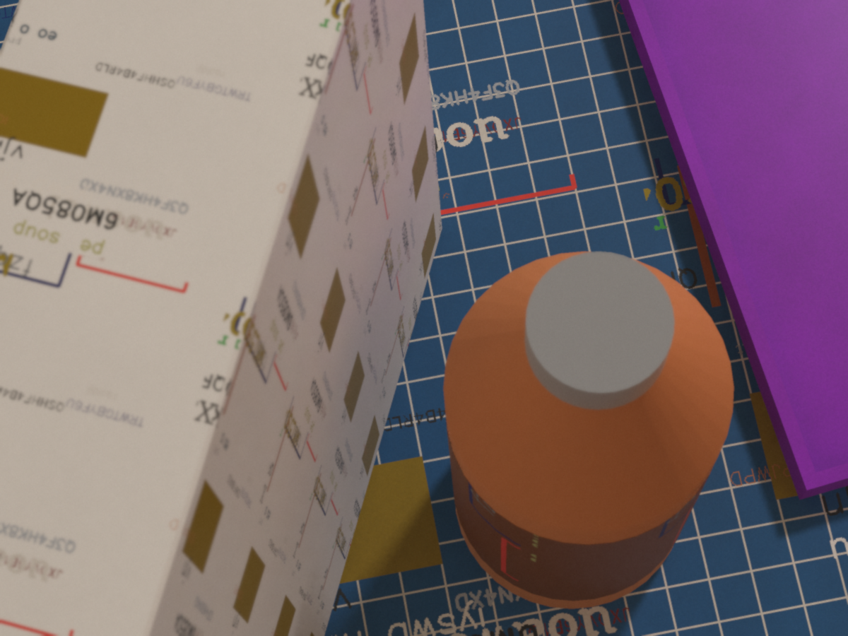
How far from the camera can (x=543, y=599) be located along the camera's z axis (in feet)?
1.657

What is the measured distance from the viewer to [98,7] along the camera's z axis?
0.330 metres

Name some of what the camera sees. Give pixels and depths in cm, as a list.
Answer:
- bottle (582, 424): 38.4 cm

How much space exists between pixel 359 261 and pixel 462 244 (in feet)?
0.457

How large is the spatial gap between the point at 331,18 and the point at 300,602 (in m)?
0.177

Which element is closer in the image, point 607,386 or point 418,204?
point 607,386

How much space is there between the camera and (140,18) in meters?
0.329

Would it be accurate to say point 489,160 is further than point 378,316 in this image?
Yes

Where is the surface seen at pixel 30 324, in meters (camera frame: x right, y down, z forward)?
(-0.068, 0.001, 0.312)

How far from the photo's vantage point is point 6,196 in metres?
0.320

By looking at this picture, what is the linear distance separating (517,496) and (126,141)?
5.16 inches

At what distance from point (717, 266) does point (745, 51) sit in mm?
71

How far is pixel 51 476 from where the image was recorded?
30.4 centimetres

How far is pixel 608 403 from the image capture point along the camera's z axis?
0.371 m

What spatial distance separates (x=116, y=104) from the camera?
324mm

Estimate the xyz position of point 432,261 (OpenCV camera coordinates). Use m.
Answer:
(0.002, -0.017, 0.545)

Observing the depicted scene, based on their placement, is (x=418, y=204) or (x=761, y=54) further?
(x=761, y=54)

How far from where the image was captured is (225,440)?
31.7 cm
